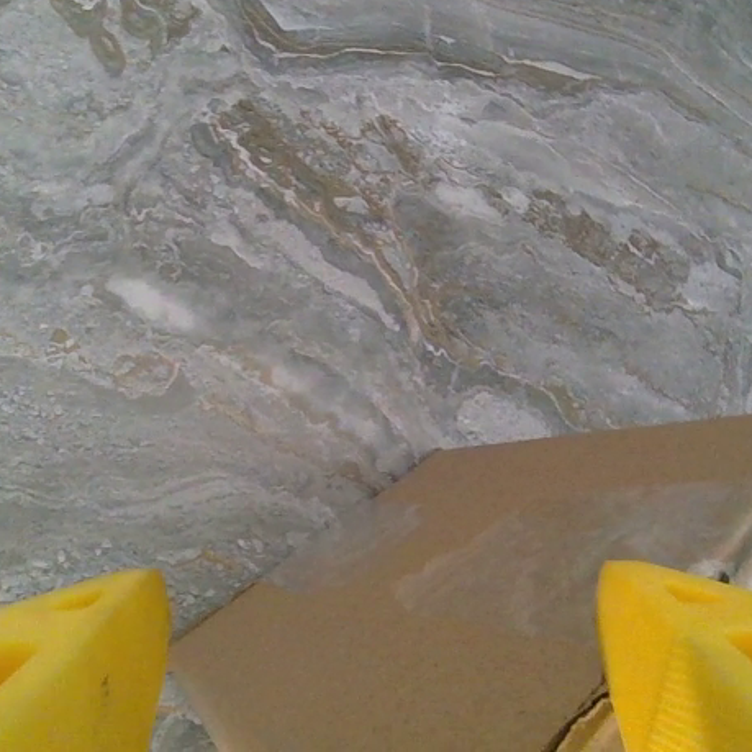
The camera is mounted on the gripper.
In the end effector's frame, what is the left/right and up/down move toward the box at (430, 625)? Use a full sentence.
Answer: The in-plane displacement from the gripper axis to the box at (430, 625) amounts to 0.4 inches right and 1.4 inches down.
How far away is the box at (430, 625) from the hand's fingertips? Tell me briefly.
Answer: Straight-line range from the fingertips to the box: 1.8 inches.
